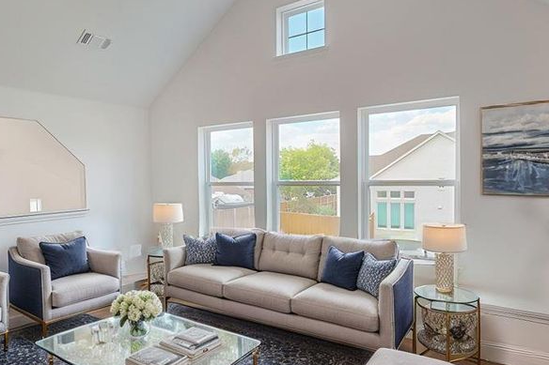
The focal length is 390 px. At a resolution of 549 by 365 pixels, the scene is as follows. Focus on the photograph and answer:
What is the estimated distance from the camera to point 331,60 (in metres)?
4.11

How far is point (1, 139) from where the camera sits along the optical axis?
4.92 m

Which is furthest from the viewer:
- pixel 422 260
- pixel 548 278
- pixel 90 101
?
pixel 90 101

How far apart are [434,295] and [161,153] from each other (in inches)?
152

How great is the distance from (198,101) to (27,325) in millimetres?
3195

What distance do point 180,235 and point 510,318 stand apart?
3.80 m

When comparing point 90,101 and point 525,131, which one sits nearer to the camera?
point 525,131

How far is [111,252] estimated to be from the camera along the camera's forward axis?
157 inches

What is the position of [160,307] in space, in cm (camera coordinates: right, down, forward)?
(-80, 87, 265)

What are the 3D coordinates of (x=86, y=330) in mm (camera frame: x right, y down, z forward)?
(-1367, 1075, 2700)

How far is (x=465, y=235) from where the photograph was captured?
3.35 meters

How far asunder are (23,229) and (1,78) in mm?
1604

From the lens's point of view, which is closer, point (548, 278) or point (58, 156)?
point (548, 278)

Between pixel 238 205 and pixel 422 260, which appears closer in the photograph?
pixel 422 260

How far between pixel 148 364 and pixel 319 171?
276 centimetres

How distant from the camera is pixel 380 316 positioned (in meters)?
2.95

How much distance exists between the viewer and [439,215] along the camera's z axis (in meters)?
3.72

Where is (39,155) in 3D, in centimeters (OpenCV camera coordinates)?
(-312, -36, 494)

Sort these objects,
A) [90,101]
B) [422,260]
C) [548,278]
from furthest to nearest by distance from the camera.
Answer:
[90,101] → [422,260] → [548,278]

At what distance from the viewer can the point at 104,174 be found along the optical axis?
4.89 metres

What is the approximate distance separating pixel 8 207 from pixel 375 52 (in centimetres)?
545

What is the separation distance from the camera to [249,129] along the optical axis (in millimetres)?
4821

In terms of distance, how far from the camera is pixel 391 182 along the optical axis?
12.9 feet
